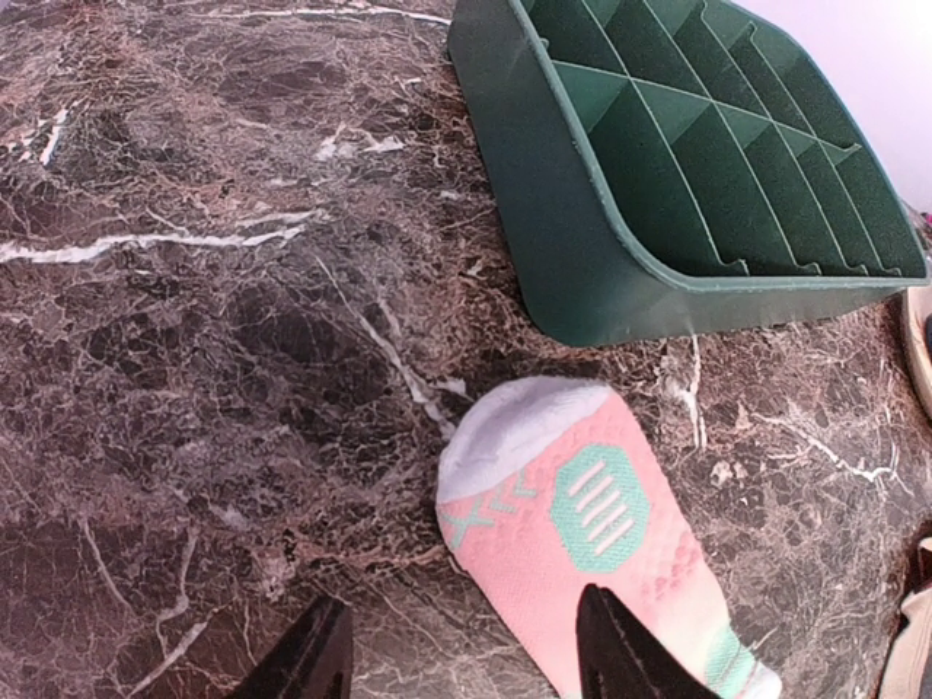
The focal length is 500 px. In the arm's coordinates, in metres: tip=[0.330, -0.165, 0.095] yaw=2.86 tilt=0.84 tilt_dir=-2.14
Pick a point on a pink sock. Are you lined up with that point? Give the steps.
Pink sock: pixel (555, 495)
Going straight down, the gripper lands at: (390, 582)
Gap right in the image: about 0.055 m
Gap up in the image: about 0.029 m
Image right, in the arm's axes = (cos(yaw), sin(yaw)) = (cos(2.86), sin(2.86)) = (-0.961, 0.278)
Image up, in the arm's axes = (-sin(yaw), cos(yaw)) = (-0.278, -0.961)
Move = gap right * image right + gap up * image up = 0.055 * (-0.961, 0.278) + 0.029 * (-0.278, -0.961) = (-0.061, -0.013) m
New position = tip + move = (0.330, -0.165) + (-0.061, -0.013) = (0.269, -0.178) m
Length of the move = sqrt((-0.061)^2 + (-0.013)^2) = 0.062 m
Lined up (within 0.02 m)? 0.062 >= 0.02, so no
